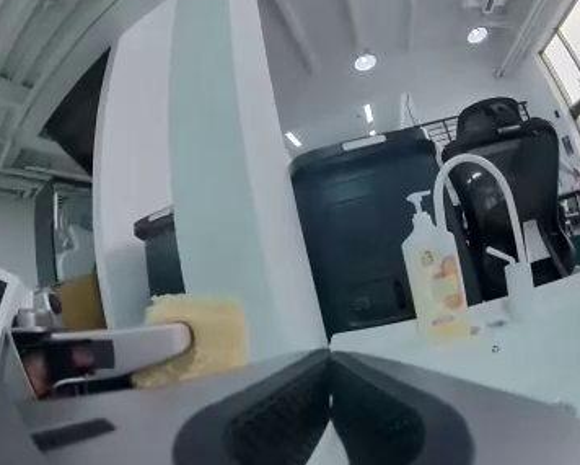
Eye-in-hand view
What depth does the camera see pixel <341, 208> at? 28.1 in
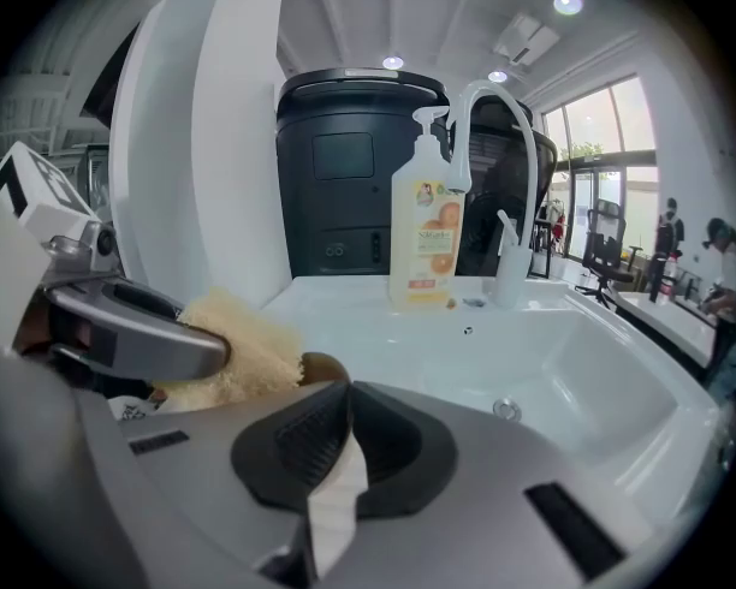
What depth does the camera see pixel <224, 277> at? 8.8 in
